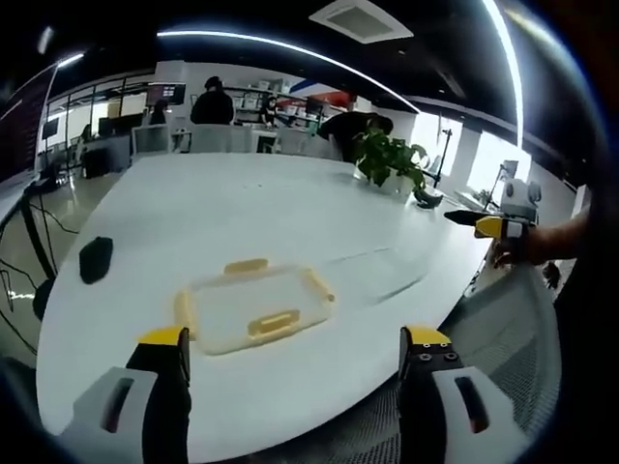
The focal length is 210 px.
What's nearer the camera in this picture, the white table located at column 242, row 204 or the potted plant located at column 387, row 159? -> white table
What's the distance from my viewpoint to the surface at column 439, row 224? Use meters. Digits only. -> 0.698
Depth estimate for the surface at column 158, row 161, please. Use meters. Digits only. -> 0.750
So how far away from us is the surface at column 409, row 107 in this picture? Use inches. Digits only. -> 193.7
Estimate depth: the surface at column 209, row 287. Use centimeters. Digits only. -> 24.9
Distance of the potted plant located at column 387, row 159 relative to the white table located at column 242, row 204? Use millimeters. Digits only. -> 632
